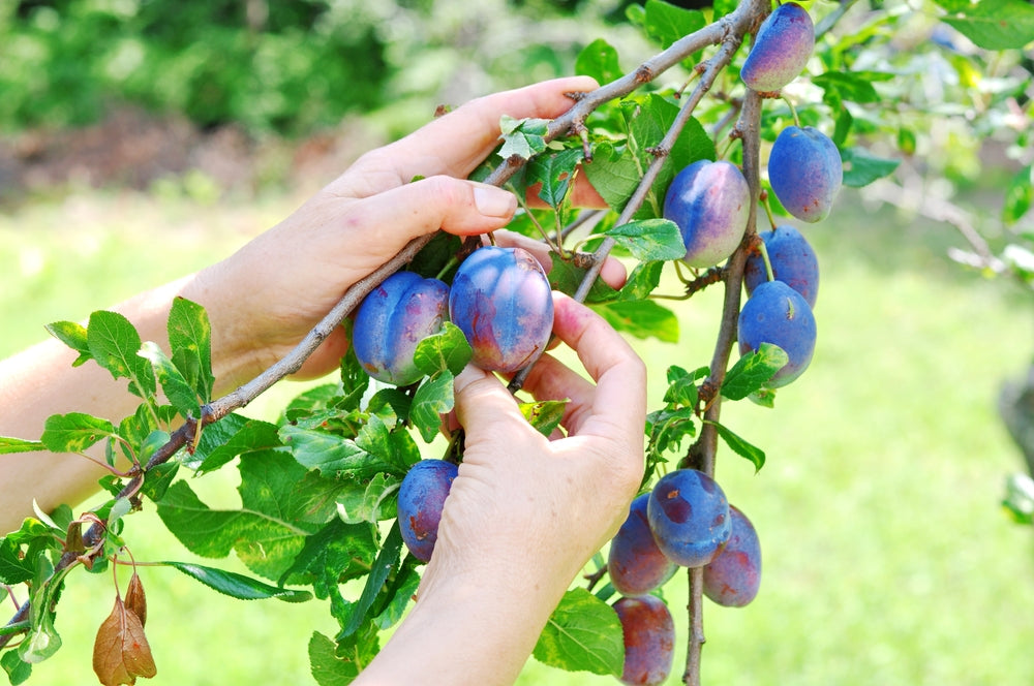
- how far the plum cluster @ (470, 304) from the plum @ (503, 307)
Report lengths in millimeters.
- 12 millimeters
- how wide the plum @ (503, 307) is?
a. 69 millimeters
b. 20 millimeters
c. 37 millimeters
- c. 37 millimeters
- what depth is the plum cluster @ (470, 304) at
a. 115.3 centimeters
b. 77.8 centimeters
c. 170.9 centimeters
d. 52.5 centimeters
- d. 52.5 centimeters
